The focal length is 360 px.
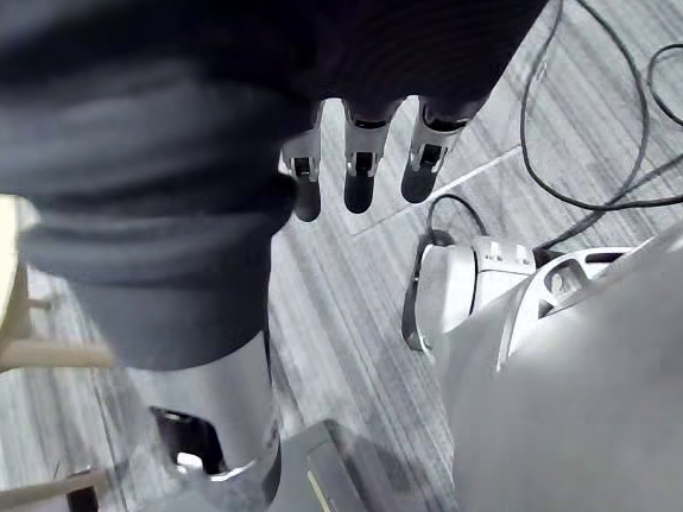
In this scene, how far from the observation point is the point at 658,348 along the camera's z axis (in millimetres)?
77

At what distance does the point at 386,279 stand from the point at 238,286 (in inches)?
22.45

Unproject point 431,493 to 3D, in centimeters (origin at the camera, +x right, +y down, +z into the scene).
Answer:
(13.6, 35.8, 53.1)

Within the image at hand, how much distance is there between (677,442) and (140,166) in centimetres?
10.1

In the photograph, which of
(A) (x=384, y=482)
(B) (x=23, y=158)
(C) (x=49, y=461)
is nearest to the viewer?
(B) (x=23, y=158)

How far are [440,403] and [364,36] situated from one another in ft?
1.893

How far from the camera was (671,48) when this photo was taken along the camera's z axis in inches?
21.44

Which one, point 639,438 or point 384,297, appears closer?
point 639,438

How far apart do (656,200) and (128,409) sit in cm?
100.9

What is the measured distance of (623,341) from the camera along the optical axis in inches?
3.41

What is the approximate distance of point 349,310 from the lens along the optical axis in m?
0.630

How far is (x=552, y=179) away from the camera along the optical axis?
1.888 feet

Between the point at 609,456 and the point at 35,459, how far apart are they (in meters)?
1.120

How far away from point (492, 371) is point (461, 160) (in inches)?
21.67

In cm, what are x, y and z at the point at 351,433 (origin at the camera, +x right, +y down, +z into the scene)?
(1.5, 29.2, 58.6)

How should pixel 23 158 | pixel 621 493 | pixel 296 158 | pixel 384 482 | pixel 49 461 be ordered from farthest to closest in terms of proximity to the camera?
pixel 49 461 → pixel 384 482 → pixel 296 158 → pixel 621 493 → pixel 23 158

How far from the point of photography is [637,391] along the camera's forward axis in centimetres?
7.6

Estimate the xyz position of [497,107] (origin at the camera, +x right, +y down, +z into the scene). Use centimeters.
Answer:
(26.4, -25.3, 61.7)

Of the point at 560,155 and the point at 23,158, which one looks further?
the point at 560,155

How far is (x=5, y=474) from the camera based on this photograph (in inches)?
32.21

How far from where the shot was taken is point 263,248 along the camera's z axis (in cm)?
6.1

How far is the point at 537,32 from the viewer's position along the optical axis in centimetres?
61.0

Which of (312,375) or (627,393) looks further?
(312,375)
